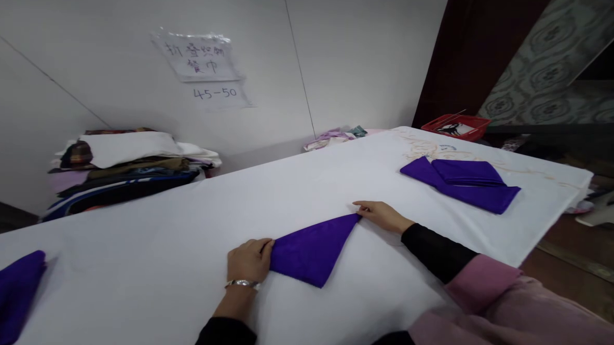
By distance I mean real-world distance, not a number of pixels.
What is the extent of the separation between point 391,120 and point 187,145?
1728 millimetres

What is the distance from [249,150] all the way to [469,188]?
122.9 centimetres

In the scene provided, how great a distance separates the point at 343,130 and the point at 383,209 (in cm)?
120.3

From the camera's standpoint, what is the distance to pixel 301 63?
3.238ft

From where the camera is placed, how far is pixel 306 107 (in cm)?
118.5

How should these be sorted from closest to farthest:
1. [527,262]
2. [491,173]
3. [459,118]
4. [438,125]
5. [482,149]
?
[527,262] < [491,173] < [482,149] < [459,118] < [438,125]

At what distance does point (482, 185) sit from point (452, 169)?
11.1 centimetres

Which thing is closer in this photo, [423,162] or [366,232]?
[366,232]

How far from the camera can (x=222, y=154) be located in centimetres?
116.6

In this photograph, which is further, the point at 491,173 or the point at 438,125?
the point at 438,125

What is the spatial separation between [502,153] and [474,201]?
1.539ft

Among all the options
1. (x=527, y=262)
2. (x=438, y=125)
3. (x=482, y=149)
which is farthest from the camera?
(x=438, y=125)

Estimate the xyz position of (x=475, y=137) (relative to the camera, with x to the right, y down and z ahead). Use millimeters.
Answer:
(1523, -427, 1234)

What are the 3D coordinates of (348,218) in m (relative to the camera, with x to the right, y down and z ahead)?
(0.114, 0.162, 0.418)

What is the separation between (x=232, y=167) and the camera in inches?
50.30

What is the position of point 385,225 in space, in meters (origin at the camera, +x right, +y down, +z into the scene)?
(0.179, 0.161, 0.343)

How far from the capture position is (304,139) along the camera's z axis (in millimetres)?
1361

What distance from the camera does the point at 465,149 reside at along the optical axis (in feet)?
2.099

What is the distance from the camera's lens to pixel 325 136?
4.432 ft

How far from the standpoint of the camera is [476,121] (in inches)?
46.21

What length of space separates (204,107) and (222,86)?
0.580 feet

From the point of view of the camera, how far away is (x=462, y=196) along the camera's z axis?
40.3 centimetres
